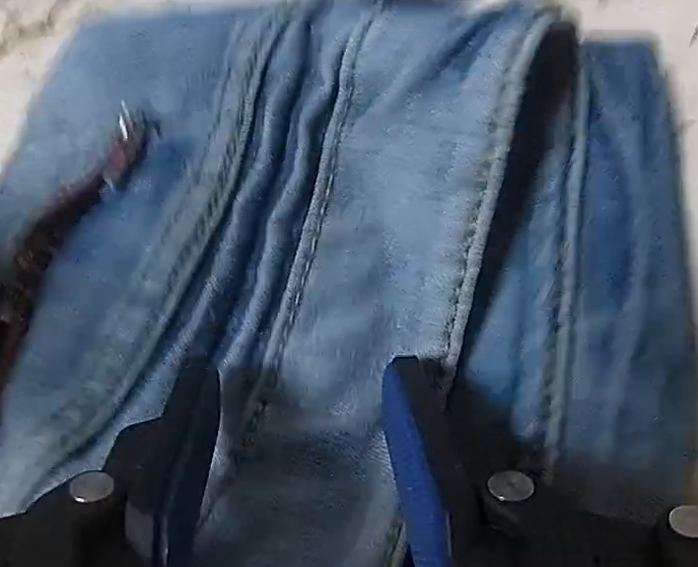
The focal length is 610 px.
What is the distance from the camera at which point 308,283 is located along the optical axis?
121mm

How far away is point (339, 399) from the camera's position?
0.110m

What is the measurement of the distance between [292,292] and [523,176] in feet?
0.182

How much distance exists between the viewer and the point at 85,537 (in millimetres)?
68

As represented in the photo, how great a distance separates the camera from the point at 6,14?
16.59 inches

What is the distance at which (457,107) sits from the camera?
0.115 metres

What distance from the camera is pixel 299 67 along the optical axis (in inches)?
5.12

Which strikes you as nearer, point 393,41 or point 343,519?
point 343,519

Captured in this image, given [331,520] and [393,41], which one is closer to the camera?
[331,520]

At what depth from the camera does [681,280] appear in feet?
0.384

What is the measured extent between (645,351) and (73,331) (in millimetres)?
125

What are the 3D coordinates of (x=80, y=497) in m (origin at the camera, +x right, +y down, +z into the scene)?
(-0.036, 0.031, 0.074)

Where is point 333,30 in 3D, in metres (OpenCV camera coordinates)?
(-0.003, -0.057, 0.128)

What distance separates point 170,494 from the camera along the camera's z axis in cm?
7.9

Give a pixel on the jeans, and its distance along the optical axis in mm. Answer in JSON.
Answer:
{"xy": [337, 207], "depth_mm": 124}

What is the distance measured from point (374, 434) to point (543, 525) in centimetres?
3.9

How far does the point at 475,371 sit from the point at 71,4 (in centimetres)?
43.7

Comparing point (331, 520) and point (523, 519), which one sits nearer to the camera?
point (523, 519)
